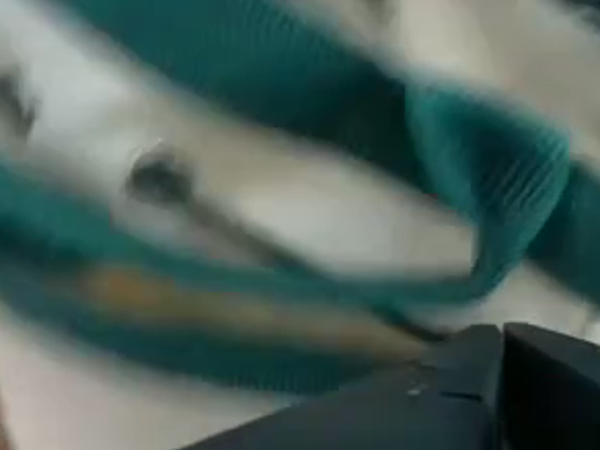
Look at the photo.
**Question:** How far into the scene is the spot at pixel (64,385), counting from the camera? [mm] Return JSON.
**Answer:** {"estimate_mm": 197}

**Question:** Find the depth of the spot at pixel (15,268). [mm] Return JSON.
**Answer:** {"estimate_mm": 211}

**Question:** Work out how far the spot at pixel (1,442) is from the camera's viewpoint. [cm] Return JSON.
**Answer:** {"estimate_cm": 18.7}

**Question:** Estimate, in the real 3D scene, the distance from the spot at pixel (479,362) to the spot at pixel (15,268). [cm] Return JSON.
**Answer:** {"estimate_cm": 16.4}

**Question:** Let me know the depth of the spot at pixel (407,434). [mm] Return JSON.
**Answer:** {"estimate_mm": 53}

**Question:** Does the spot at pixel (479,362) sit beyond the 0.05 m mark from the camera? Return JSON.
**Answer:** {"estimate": true}

